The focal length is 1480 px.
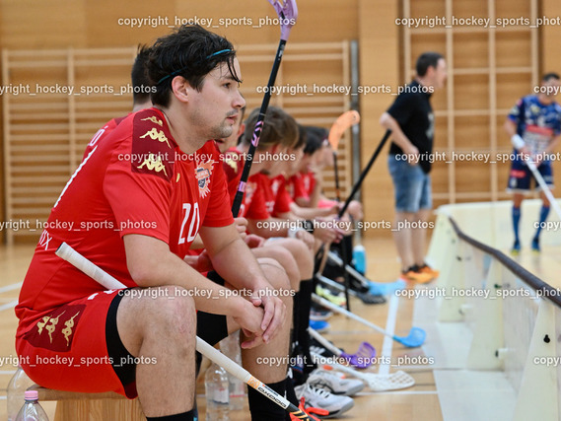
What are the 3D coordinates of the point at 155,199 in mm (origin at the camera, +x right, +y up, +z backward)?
(-269, 23, -3177)

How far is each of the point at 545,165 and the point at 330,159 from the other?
3611 mm

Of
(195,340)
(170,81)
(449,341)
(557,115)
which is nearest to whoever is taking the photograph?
(195,340)

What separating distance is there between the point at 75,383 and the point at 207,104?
0.76 metres

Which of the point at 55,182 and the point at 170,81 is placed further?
the point at 55,182

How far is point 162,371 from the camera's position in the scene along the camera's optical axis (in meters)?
2.93

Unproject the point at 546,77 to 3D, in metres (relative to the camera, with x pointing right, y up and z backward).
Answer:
(2.63, 1.31, -14.58)

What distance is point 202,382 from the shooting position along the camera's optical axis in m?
6.08

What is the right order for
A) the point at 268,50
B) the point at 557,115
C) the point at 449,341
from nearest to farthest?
the point at 449,341 → the point at 557,115 → the point at 268,50

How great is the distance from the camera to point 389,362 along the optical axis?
6.65 metres

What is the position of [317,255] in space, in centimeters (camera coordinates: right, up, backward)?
(22, -26, -851)

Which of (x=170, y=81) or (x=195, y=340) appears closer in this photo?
(x=195, y=340)

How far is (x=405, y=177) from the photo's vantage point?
11800 mm

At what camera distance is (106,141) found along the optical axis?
3.34 m

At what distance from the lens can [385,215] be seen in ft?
62.8

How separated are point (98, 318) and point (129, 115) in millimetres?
618

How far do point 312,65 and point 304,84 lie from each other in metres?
0.27

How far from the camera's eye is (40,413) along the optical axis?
380 cm

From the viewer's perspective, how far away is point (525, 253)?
14.1 metres

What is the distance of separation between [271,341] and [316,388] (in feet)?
4.53

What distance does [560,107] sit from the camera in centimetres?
1502

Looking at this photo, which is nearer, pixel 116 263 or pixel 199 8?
pixel 116 263

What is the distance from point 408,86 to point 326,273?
181 centimetres
